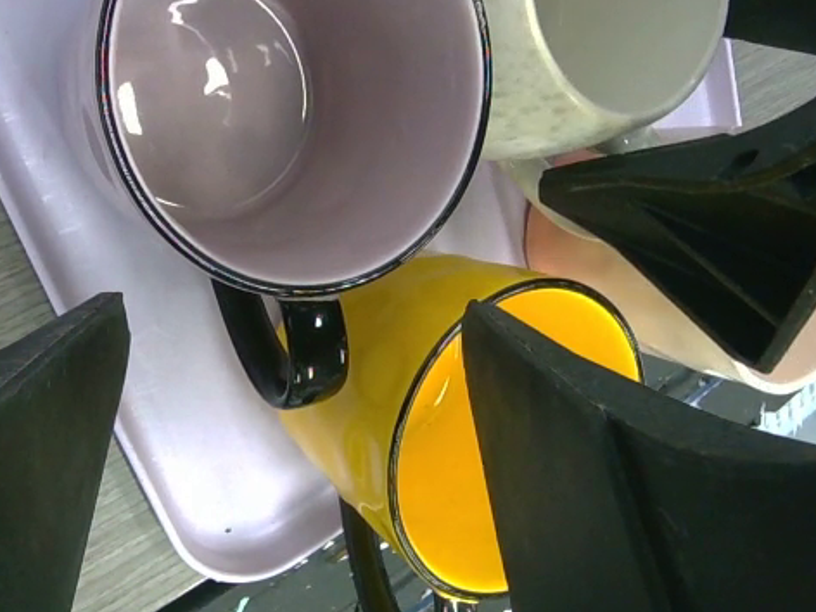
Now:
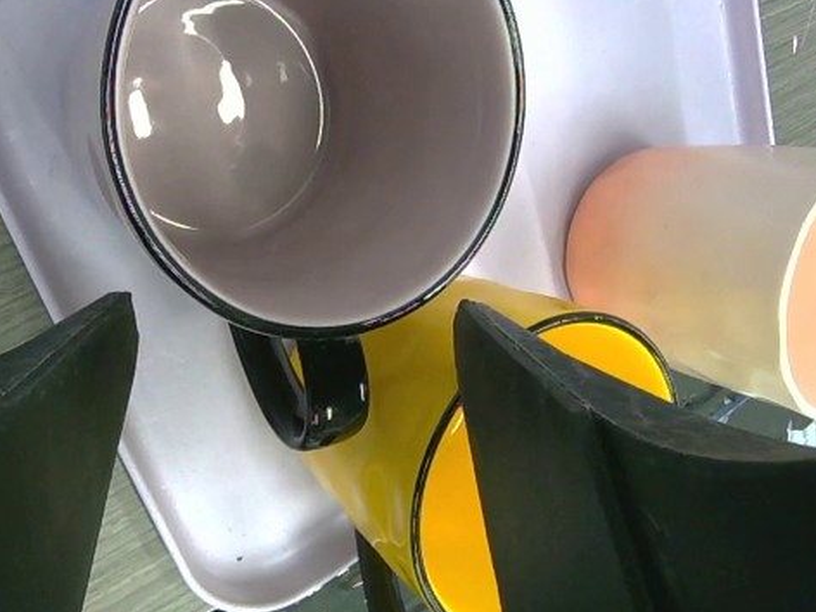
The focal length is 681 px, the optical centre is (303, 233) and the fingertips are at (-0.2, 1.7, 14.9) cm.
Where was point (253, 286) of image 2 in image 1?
[240, 251]
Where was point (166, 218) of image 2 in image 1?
[160, 198]
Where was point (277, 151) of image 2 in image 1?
[263, 132]
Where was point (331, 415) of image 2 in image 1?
[312, 374]
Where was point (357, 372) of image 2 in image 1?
[337, 333]
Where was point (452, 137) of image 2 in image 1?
[423, 110]
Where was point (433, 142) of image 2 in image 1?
[406, 116]
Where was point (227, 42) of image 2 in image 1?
[212, 30]
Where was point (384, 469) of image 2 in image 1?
[364, 434]
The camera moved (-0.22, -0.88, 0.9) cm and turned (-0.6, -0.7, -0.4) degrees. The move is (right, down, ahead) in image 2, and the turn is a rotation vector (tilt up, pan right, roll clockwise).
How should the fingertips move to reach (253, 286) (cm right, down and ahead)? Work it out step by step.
In image 1: (240, 251)
Lens distortion: small
Corrected for the turn = (240, 251) rotated by (0.6, 0.7, 0.4) degrees = (248, 243)
Disparity in y = 243 - 286 = -43 px
Pixels from centre = 243 - 233 = 10 px
Depth = (focal length * move down - pixels from centre * move ahead) / disparity = (681 * (-0.88) - 10 * 0.9) / (-43) = (-599.28 - 9) / (-43) = -608.28 / (-43) = 14.1 cm
Right of the camera = (x - centre x) * depth / focal length = (253 - 303) * 14.1 / 681 = -1.0 cm
Down from the camera = (y - centre y) * depth / focal length = (286 - 233) * 14.1 / 681 = 1.1 cm
From the fingertips = (right, down, depth) - fingertips = (-1.0, 1.1, 14.1) - (-0.2, 1.7, 14.9) = (-0.8, -0.6, -0.8) cm
Between the fingers? maybe
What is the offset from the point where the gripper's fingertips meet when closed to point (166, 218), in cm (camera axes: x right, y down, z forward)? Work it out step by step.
In image 1: (160, 198)
Lens distortion: small
Corrected for the turn = (160, 198) rotated by (0.6, 0.7, 0.4) degrees = (169, 190)
Disparity in y = 190 - 218 = -28 px
Pixels from centre = 190 - 233 = -43 px
Depth = (focal length * move down - pixels from centre * move ahead) / disparity = (681 * (-0.88) - (-43) * 0.9) / (-28) = (-599.28 - (-38.7)) / (-28) = -560.58 / (-28) = 20.0 cm
Right of the camera = (x - centre x) * depth / focal length = (166 - 303) * 20.0 / 681 = -4.0 cm
Down from the camera = (y - centre y) * depth / focal length = (218 - 233) * 20.0 / 681 = -0.4 cm
From the fingertips = (right, down, depth) - fingertips = (-4.0, -0.4, 20.0) - (-0.2, 1.7, 14.9) = (-3.8, -2.1, 5.1) cm
Between the fingers? no
